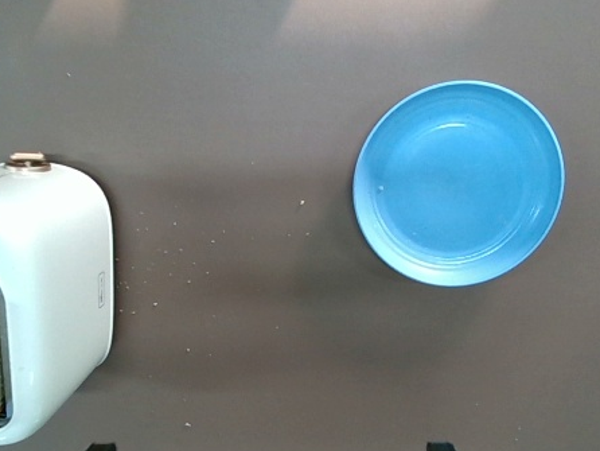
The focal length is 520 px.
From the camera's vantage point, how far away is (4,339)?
1.361 ft

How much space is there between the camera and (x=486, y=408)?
58.3 cm

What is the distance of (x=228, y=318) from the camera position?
57.3 centimetres

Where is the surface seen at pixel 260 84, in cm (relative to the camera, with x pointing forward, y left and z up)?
(51.0, 3.8, 13.5)

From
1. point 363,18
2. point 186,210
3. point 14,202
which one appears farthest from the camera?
point 186,210

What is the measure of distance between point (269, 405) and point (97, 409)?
0.208 m

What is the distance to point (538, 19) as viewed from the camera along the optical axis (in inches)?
18.95

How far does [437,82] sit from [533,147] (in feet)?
0.358

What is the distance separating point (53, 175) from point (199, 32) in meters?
0.192

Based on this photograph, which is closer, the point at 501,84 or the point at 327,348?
the point at 501,84

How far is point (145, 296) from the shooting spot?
0.573 meters

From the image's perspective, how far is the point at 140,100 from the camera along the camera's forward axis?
52.0 centimetres

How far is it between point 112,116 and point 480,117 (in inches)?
14.13

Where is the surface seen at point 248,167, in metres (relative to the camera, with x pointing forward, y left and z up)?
(0.531, 0.052, 0.058)

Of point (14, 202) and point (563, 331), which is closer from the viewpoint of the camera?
point (14, 202)

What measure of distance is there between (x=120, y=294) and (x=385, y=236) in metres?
0.296

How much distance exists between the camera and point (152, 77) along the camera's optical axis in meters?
0.514

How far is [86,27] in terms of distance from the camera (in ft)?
1.660

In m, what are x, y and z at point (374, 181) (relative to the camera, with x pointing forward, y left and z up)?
(0.516, -0.074, 0.043)

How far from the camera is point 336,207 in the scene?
0.536 meters

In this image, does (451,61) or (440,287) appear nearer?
(451,61)

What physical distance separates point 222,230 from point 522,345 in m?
0.349

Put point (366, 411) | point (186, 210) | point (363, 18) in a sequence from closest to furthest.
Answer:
1. point (363, 18)
2. point (186, 210)
3. point (366, 411)
